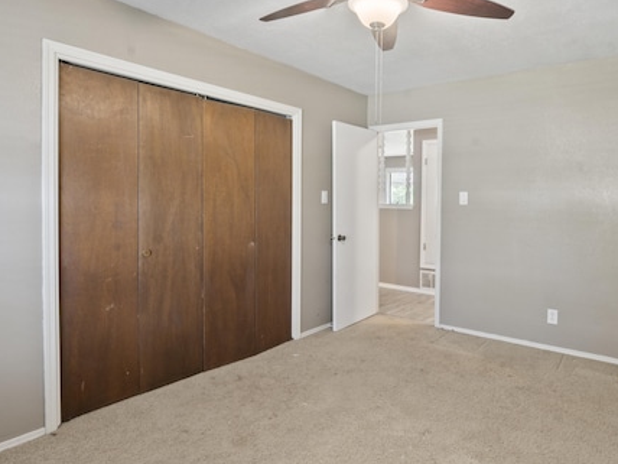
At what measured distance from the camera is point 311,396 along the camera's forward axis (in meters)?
2.72

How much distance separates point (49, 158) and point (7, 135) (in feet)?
0.64

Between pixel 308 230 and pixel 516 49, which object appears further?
pixel 308 230

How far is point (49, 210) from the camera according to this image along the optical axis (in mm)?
2316

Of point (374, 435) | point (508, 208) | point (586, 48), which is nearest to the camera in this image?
point (374, 435)

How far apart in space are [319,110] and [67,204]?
7.28 ft

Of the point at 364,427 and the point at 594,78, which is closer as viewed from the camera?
the point at 364,427

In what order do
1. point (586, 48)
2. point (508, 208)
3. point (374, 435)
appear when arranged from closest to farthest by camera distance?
point (374, 435)
point (586, 48)
point (508, 208)

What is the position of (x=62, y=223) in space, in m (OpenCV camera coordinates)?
(-1.32, -0.06, 2.41)

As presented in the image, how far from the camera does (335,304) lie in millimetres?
3933

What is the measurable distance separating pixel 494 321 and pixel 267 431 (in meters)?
2.34

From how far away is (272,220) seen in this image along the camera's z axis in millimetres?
3510

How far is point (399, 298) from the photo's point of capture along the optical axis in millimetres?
5246

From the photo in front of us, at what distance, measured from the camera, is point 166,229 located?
112 inches

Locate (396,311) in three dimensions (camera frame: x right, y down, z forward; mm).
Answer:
(998, 886, 4630)

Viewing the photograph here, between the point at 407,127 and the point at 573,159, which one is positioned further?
the point at 407,127

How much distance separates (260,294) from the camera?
11.4ft

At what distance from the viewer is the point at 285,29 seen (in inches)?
106

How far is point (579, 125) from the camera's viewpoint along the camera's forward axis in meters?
3.09

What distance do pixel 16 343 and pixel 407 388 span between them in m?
2.23

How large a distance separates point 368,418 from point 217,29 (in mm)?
2633

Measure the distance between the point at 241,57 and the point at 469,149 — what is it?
217 centimetres

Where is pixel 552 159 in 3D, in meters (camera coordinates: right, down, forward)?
(2.05, -0.60, 3.24)
